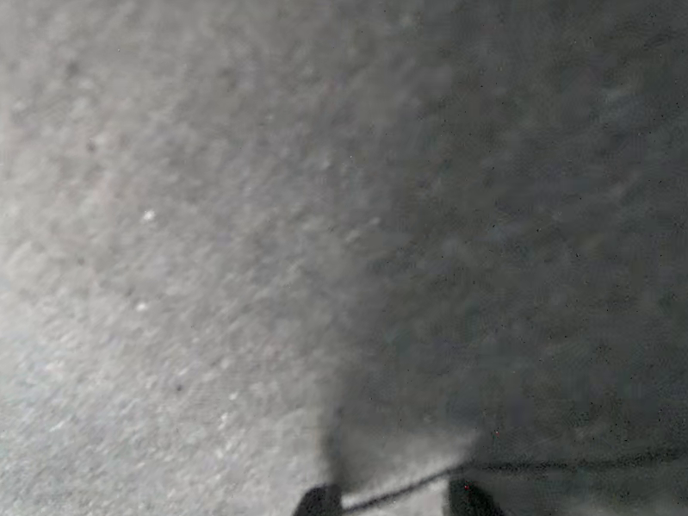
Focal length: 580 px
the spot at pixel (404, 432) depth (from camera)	0.09 metres
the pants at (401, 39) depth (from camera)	0.06 metres
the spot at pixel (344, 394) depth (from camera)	0.09 metres
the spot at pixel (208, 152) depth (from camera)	0.07 metres
